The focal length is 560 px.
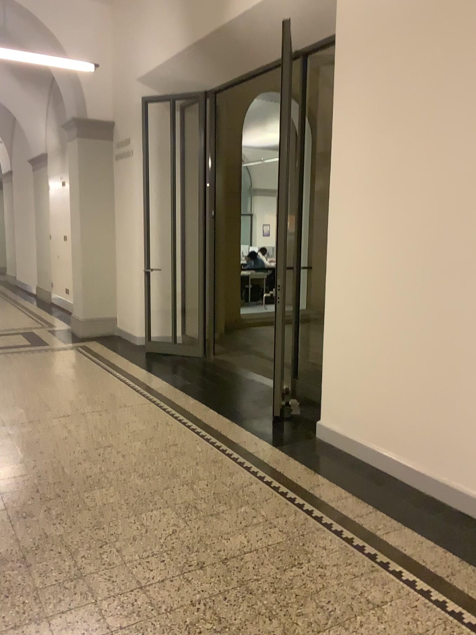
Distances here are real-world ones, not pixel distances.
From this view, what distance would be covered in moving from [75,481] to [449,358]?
7.69ft

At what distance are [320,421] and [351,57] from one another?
258 cm

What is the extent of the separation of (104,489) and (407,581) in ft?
5.78

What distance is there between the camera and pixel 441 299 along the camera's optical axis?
323cm

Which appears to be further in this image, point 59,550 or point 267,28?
point 267,28

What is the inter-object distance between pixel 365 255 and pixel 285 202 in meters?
0.93

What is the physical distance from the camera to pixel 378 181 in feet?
11.8

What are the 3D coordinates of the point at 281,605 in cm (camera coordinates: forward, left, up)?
(236, -18, -119)

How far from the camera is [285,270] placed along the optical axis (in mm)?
4452

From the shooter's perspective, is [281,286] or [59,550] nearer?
[59,550]

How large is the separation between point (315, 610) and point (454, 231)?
2051mm

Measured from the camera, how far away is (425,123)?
126 inches

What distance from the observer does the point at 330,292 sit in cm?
402

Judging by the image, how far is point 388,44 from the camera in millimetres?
3407

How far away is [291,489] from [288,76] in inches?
119

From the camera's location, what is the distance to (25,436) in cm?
415

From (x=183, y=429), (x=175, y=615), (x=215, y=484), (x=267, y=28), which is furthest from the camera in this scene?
(x=267, y=28)

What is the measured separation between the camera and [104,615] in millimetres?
2283

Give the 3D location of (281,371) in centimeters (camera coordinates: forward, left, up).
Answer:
(457, -35, -43)

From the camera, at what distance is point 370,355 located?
12.4ft

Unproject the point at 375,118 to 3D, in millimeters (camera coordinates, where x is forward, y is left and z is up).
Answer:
(3555, -876, 1267)

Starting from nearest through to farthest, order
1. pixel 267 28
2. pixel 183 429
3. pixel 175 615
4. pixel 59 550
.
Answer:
pixel 175 615 < pixel 59 550 < pixel 183 429 < pixel 267 28

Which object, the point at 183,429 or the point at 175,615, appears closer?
the point at 175,615
